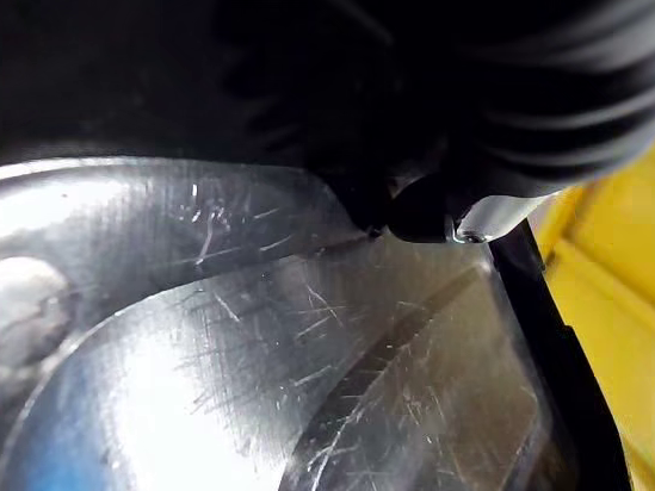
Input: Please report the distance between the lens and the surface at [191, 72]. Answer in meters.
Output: 0.06 m
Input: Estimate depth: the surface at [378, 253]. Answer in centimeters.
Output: 11 cm
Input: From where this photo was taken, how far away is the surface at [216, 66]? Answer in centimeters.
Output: 6 cm
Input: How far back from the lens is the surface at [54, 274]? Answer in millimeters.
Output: 59 mm
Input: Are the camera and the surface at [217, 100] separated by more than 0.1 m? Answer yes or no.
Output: No
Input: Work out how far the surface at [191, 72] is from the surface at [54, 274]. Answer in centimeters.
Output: 4 cm
